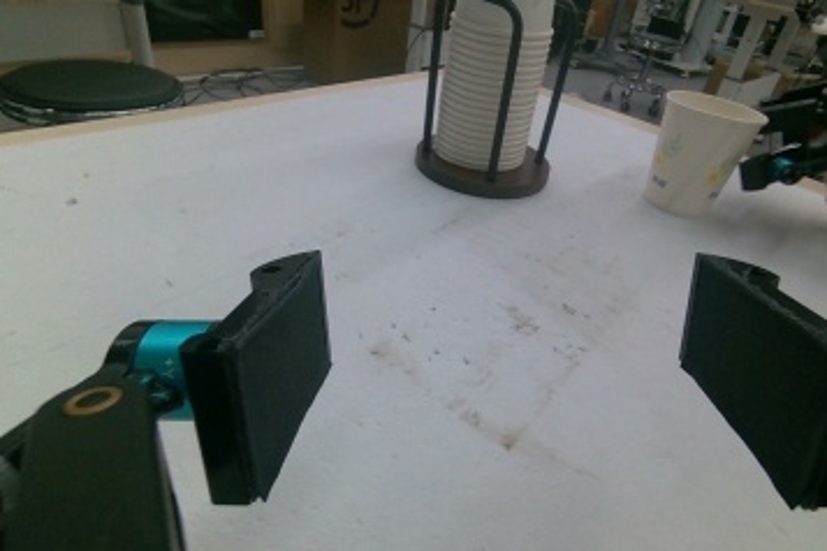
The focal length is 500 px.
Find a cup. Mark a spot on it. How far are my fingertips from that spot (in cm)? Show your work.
Where the fingertips would meet: pixel (504, 311), depth: about 11.4 cm
Cup: pixel (712, 126), depth: about 35.2 cm
Ahead = object depth - fingertip depth = 35.2 - 11.4 = 23.8 cm
Right of the fingertips: about 16.7 cm
Down from the fingertips: about -11.5 cm
Distance = sqrt(ahead^2 + right^2 + down^2) = sqrt(23.8^2 + 16.7^2 + (-11.5)^2) = 31.3 cm
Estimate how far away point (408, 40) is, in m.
2.618
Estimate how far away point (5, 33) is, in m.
1.449
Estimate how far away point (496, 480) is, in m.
0.180
